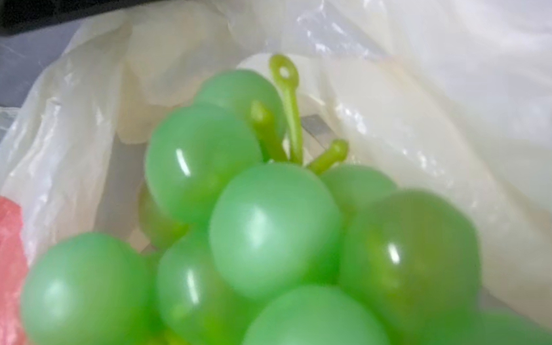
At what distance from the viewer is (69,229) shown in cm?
11.0

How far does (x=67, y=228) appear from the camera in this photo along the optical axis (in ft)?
0.359

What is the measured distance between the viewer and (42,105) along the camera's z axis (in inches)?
4.70

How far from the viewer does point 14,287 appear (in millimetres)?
103

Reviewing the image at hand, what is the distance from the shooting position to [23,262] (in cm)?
10.6

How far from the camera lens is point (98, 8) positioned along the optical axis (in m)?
0.131

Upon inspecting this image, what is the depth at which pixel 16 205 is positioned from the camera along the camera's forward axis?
11.1 centimetres
